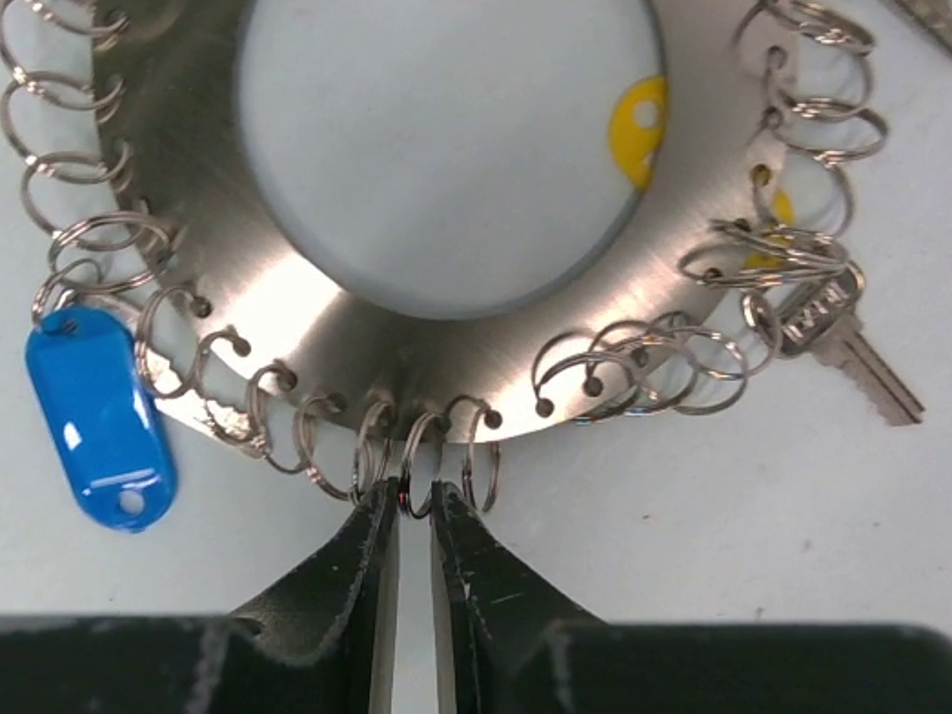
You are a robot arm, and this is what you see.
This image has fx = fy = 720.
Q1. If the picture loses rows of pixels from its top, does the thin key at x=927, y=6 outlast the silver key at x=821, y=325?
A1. no

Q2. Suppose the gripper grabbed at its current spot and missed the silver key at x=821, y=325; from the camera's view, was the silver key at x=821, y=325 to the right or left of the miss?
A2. right

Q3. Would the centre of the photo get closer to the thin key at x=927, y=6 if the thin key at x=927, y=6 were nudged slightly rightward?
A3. no

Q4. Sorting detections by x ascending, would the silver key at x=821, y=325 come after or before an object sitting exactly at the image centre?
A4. after

